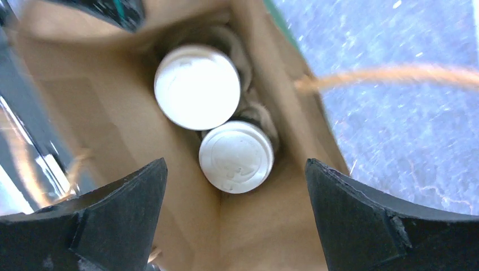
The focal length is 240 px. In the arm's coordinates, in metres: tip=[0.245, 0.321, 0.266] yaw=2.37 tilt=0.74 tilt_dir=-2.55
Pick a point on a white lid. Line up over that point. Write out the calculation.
White lid: pixel (236, 154)
Where the gripper would land: (215, 131)
Offset right in the image ≈ 0.025 m
Offset up in the image ≈ -0.027 m
Image right, in the arm's axes = (cos(yaw), sin(yaw)) = (cos(2.37), sin(2.37)) = (-0.717, 0.697)
Image up, in the arm's axes = (-sin(yaw), cos(yaw)) = (-0.697, -0.717)
Move = offset right × image right + offset up × image up = 0.025 × (-0.717, 0.697) + (-0.027) × (-0.697, -0.717) = (0.001, 0.037) m
Target = tip + move = (0.245, 0.321) + (0.001, 0.037) = (0.246, 0.358) m
Distance to move = √(0.001² + 0.037²) = 0.037 m
Lined up before moving (within 0.02 m)? 0.037 ≥ 0.02, so no
